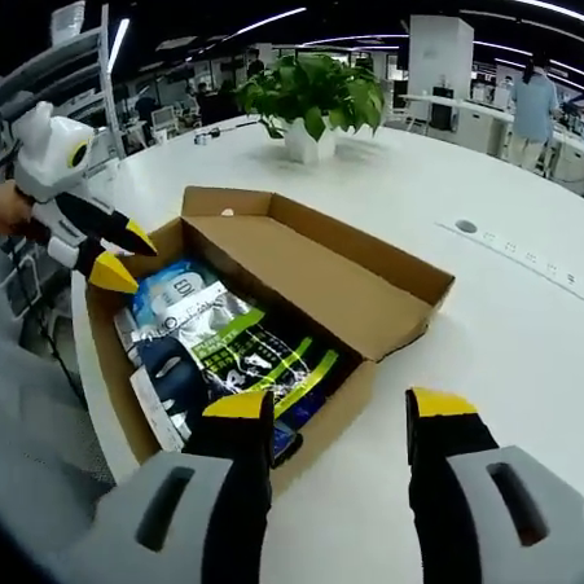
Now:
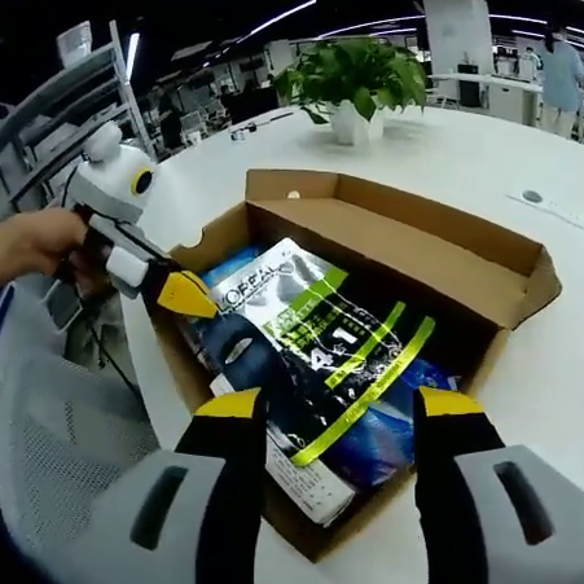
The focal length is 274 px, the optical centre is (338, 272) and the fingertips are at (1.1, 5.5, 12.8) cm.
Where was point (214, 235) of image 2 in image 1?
[152, 245]
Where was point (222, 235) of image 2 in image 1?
[159, 245]
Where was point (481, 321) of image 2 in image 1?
[351, 352]
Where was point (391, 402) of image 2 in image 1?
[284, 420]
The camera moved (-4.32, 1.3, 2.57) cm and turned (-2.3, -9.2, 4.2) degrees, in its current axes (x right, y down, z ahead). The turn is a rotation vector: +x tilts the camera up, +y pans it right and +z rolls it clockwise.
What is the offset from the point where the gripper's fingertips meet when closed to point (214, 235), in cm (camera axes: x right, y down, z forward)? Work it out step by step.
Same point in image 1: (152, 245)
Lens distortion: too large to triangulate
Estimated depth ≈ 28.3 cm
Right of the camera ≈ -13.9 cm
Down from the camera ≈ -4.2 cm
Offset = (right, down, depth) - fingertips = (-13.9, -4.2, 28.3) - (1.1, 5.5, 12.8) = (-15.0, -9.7, 15.5) cm
Would the fingertips close on that exact spot? no
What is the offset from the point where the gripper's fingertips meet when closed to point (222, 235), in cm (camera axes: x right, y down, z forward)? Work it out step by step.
Same point in image 1: (159, 245)
Lens distortion: too large to triangulate
Estimated depth ≈ 29.0 cm
Right of the camera ≈ -13.2 cm
Down from the camera ≈ -4.2 cm
Offset = (right, down, depth) - fingertips = (-13.2, -4.2, 29.0) - (1.1, 5.5, 12.8) = (-14.3, -9.7, 16.2) cm
Would the fingertips close on that exact spot? no
